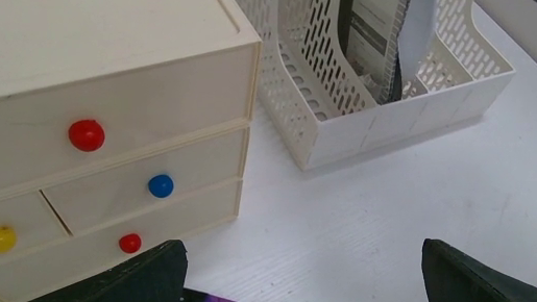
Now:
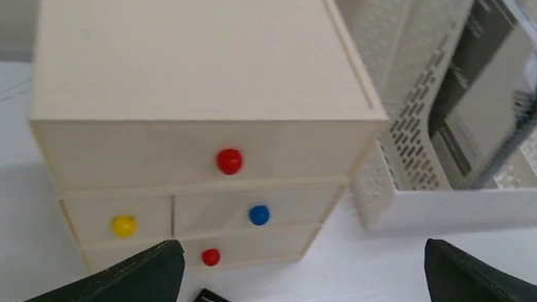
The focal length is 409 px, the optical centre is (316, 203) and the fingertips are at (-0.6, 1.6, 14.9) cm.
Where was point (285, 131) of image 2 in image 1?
[144, 83]
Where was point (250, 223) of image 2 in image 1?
[154, 197]
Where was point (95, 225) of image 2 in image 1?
out of view
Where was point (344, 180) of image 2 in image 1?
[244, 123]
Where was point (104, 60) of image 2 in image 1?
out of view
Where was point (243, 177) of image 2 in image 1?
[116, 149]
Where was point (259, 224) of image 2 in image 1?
[164, 196]
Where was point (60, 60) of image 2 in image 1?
out of view
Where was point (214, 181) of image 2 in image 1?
[84, 162]
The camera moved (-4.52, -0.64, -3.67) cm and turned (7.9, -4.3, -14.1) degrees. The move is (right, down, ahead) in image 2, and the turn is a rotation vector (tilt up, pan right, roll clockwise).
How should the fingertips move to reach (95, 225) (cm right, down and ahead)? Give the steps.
Match in image 1: out of view, so can't triangulate
Depth ≈ 31.7 cm
Right of the camera ≈ -17.3 cm
Down from the camera ≈ 1.7 cm
From the fingertips = (right, down, depth) - fingertips = (-17.3, 1.7, 31.7) - (-0.6, 1.6, 14.9) = (-16.7, 0.1, 16.8) cm
Between the fingers? no
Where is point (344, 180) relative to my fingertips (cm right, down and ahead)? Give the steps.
Match in image 1: (244, 123)
Lens distortion: small
With the camera's turn undone = (244, 123) rotated by (-7.9, 4.3, 14.1) degrees = (290, 169)
Disparity in x = 290 - 344 = -54 px
Pixels from centre = 290 - 316 = -26 px
Depth = (focal length × move right - pixels from centre × move ahead) / disparity = (409 × (-4.52) - (-26) × (-3.67)) / (-54) = (-1848.68 - 95.42) / (-54) = -1944.1 / (-54) = 36.0 cm
Right of the camera = (x - centre x) × depth / focal length = (344 - 316) × 36.0 / 409 = 2.5 cm
Down from the camera = (y - centre y) × depth / focal length = (180 - 203) × 36.0 / 409 = -2.0 cm
From the fingertips = (right, down, depth) - fingertips = (2.5, -2.0, 36.0) - (-0.6, 1.6, 14.9) = (3.1, -3.6, 21.1) cm
Between the fingers? no
